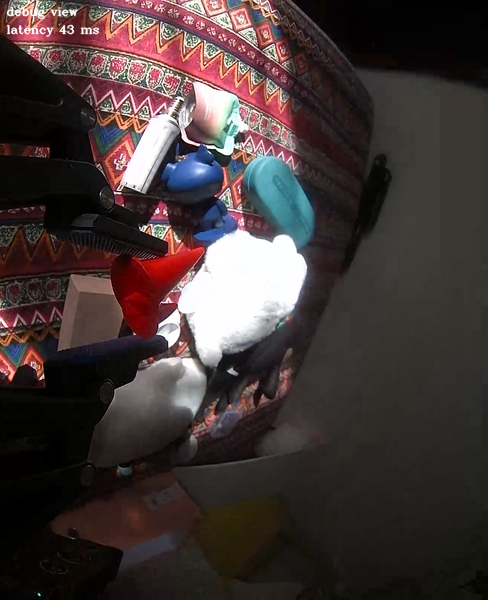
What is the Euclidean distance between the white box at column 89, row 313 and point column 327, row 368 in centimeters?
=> 54.3 cm
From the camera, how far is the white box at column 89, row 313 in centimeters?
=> 18.5 cm
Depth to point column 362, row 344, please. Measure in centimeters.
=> 50.5 cm
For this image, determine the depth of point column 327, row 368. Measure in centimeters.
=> 57.2 cm
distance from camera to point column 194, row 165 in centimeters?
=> 19.0 cm
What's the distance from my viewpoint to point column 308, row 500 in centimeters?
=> 60.9 cm
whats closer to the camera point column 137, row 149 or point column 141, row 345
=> Point column 141, row 345
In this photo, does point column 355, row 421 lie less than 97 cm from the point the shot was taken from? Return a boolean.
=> True
